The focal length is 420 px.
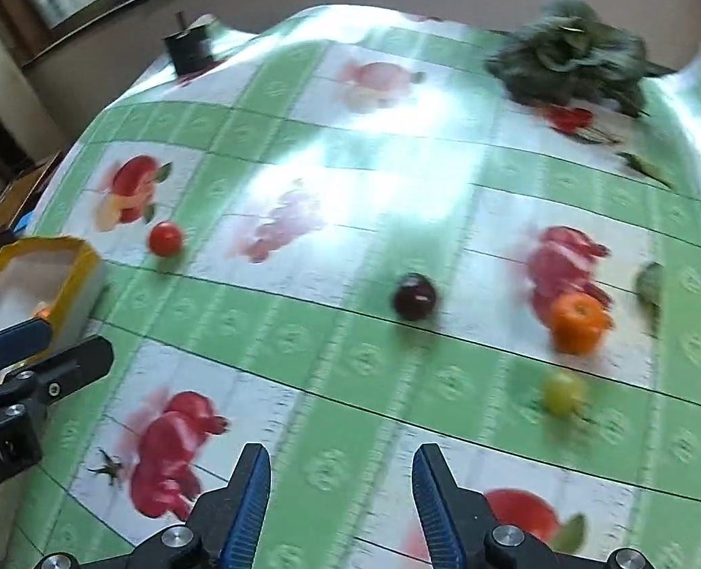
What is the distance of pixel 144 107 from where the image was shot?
1.399 feet

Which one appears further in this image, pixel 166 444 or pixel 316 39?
pixel 316 39

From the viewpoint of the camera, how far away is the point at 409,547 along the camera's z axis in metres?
0.179

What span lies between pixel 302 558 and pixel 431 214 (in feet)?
0.801

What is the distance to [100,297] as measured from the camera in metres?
0.336

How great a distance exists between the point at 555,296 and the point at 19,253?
0.516 m

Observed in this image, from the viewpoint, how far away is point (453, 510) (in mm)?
80

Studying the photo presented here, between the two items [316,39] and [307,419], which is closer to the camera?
[307,419]

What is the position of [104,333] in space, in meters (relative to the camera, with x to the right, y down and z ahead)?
(-0.206, 0.035, 0.308)

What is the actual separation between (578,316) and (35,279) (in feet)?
1.585

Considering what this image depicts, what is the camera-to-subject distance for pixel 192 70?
0.465 m

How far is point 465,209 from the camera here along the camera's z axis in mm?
302

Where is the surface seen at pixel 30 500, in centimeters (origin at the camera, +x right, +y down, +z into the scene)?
(-25.5, 16.0, 22.7)

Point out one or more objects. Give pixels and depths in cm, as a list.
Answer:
- plum [414,296]: 24.1 cm

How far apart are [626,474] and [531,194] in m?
0.213

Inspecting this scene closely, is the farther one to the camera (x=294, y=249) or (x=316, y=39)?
(x=316, y=39)

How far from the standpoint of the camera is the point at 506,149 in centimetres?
33.7

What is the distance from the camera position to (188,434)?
23.9 centimetres
